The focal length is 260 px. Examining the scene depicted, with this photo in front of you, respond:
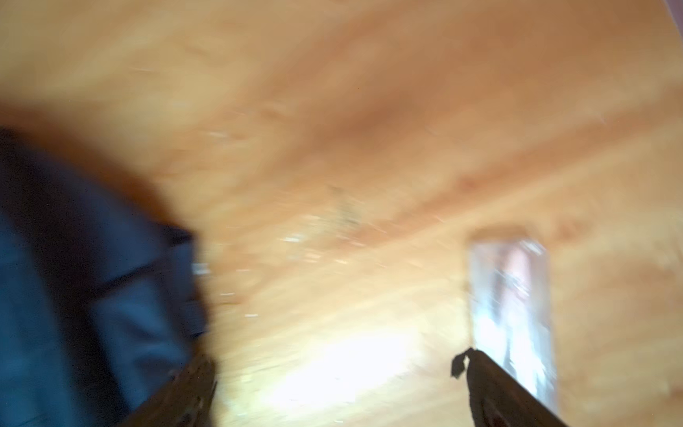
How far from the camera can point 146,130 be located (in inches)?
9.07

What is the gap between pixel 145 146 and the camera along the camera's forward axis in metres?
0.231

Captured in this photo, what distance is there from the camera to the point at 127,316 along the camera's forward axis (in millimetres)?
198

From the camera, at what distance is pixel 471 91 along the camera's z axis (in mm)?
186

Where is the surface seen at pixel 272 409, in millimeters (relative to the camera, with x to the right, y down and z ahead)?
(-60, 157, 225)

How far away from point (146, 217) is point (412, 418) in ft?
0.845

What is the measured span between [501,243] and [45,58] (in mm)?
423

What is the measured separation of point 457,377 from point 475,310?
0.051 meters

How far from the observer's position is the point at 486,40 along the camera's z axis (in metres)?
0.183

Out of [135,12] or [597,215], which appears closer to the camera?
[597,215]

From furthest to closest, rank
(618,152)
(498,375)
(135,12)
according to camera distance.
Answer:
(135,12) → (618,152) → (498,375)

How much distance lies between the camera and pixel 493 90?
7.24 inches

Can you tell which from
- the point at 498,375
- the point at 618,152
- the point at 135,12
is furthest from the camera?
the point at 135,12

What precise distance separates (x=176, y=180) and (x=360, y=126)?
16.5 centimetres

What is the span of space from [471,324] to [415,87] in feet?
0.550

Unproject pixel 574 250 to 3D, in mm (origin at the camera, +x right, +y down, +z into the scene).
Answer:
(159, 23, 181)

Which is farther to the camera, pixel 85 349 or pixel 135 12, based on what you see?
pixel 135 12

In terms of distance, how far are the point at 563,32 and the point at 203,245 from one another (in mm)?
306

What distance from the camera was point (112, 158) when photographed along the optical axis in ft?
0.780

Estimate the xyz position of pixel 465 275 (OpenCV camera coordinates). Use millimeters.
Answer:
(91, 42, 194)

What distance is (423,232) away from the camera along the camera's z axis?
19.7 cm

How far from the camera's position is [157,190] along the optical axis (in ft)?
0.761

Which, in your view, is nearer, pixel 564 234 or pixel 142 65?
pixel 564 234
